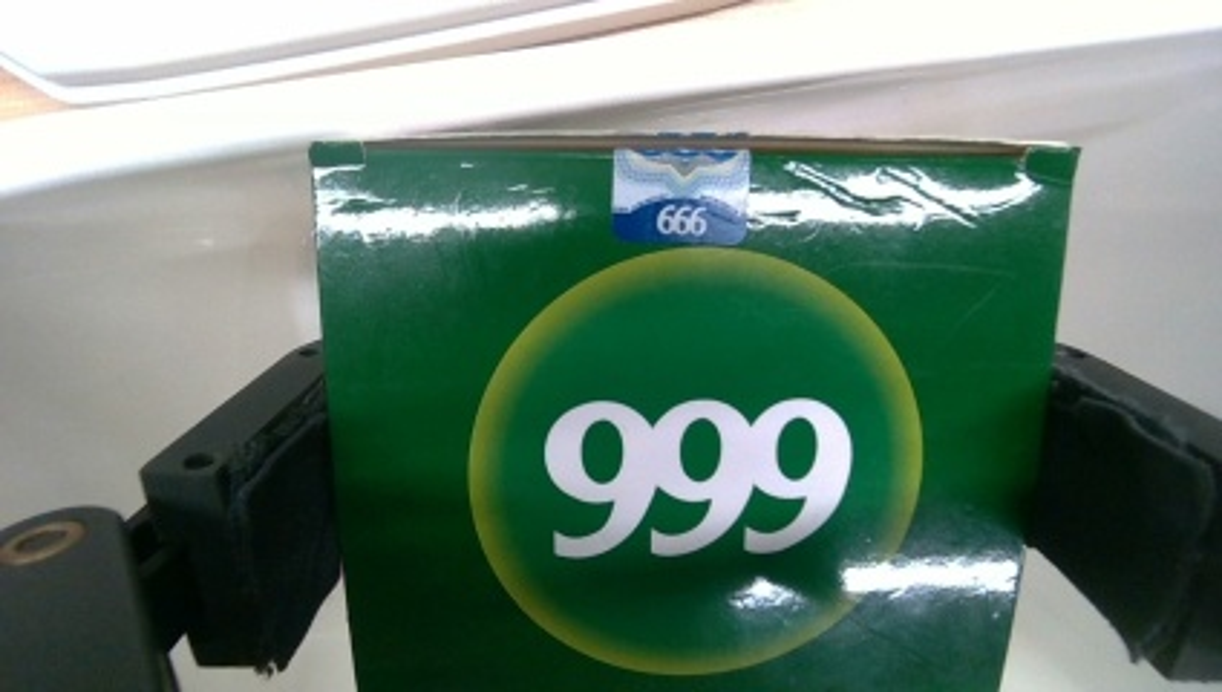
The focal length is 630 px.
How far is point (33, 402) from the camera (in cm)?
20.1
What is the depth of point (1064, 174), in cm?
7.1
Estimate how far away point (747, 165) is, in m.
0.068
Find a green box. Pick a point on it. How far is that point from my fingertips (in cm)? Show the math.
Where the fingertips would meet: at (664, 387), depth ≈ 11.4 cm
Green box: at (690, 390), depth ≈ 7.3 cm
Forward = object depth − fingertip depth = 7.3 − 11.4 = -4.1 cm
Right of the fingertips ≈ 0.0 cm
Down from the fingertips ≈ -0.2 cm
Straight-line distance = √(forward² + right² + down²) = √((-4.1)² + 0.0² + (-0.2)²) = 4.1 cm
